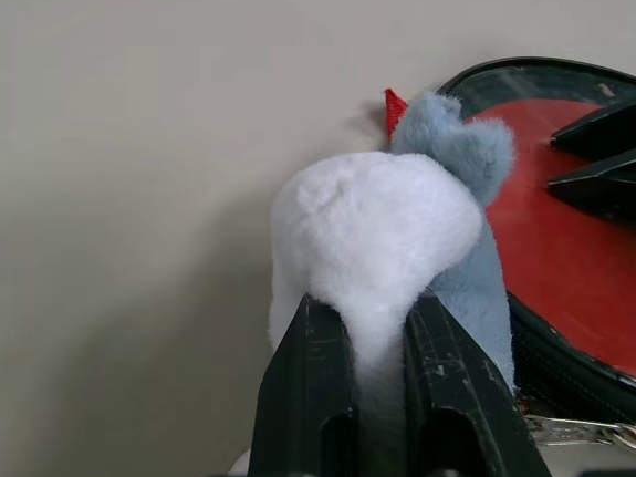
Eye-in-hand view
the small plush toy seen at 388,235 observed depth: 0.08m
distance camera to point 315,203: 0.09m
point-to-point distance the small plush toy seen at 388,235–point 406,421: 0.03m
